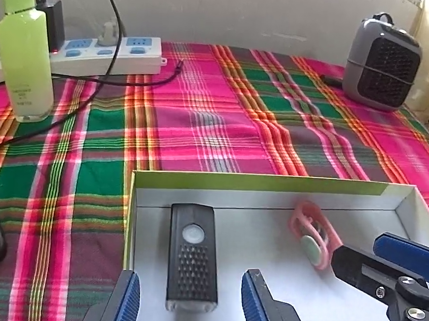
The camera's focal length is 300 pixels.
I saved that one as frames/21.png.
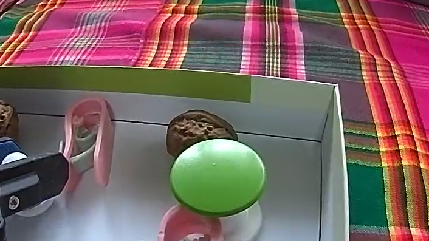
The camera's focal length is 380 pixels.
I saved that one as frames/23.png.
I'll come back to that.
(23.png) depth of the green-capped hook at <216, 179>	12.6 centimetres.
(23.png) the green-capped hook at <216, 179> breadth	3.3 centimetres.
